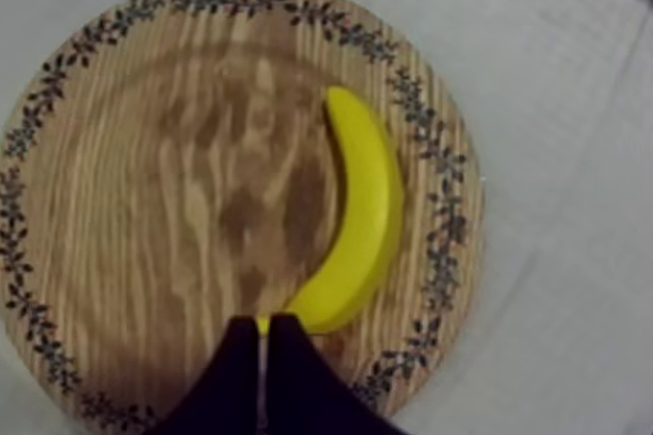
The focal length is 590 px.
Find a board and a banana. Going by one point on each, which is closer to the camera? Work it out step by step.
Board: at (164, 202), depth ≈ 38.5 cm
Banana: at (362, 209), depth ≈ 33.5 cm
Compare the depths: 33.5 < 38.5
Answer: banana
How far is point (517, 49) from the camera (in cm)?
37.0
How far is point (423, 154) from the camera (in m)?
0.36
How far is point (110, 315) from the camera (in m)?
0.37
